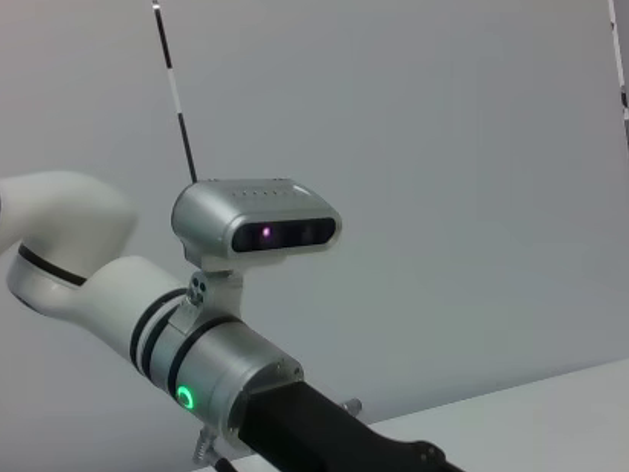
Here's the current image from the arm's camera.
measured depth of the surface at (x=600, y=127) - 86 centimetres.
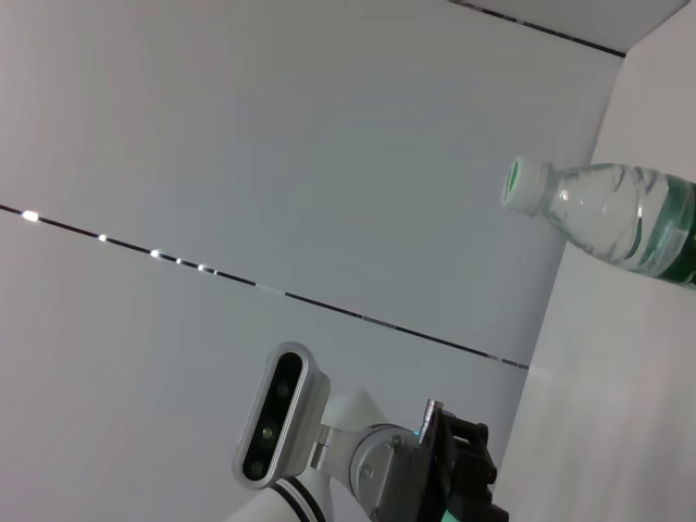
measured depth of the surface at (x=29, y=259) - 81 centimetres.
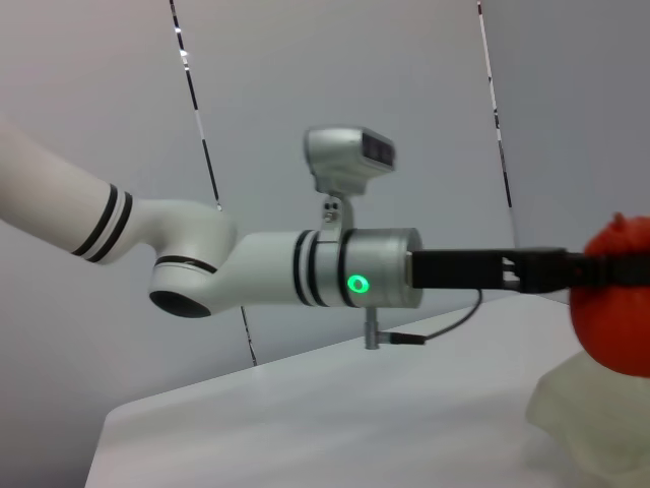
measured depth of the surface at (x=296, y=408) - 66 centimetres.
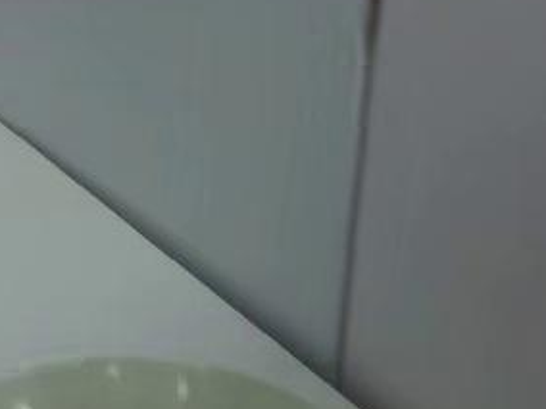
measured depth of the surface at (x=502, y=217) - 41 centimetres.
